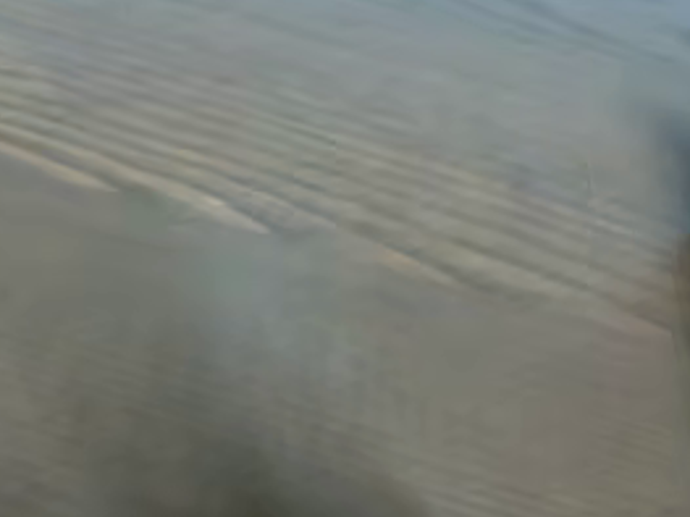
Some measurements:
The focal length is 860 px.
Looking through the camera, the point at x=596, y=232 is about 36.4 centimeters away.
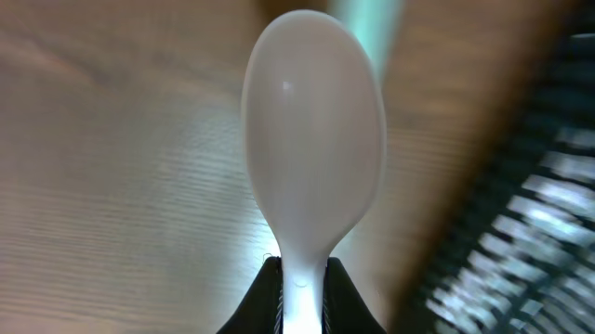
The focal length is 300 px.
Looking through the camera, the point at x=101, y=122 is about 15.7 centimeters away.
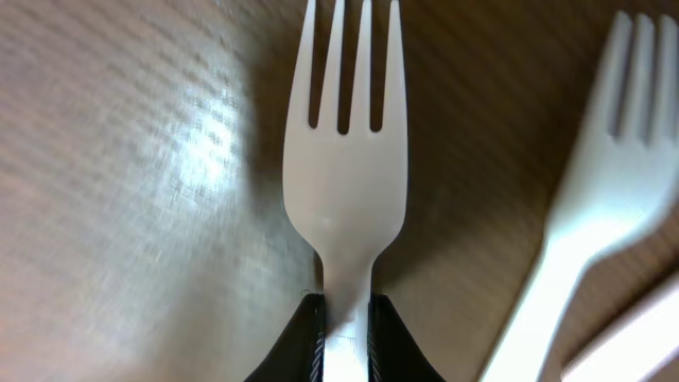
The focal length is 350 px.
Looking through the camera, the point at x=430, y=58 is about 7.2 centimeters away.
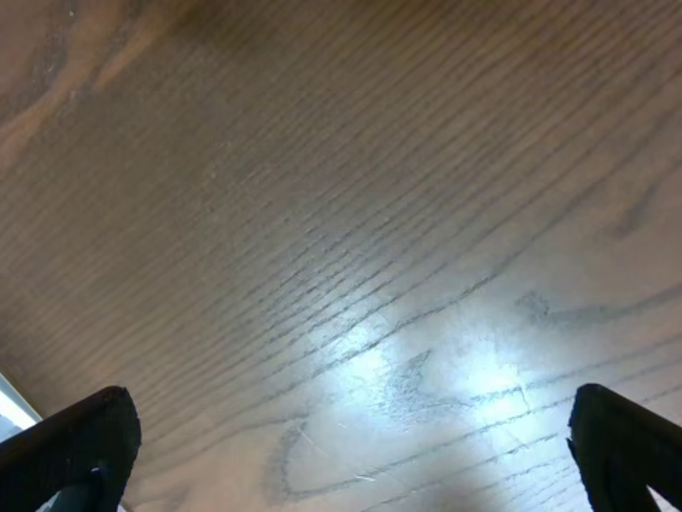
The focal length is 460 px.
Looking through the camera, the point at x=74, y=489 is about 8.4 centimeters away.
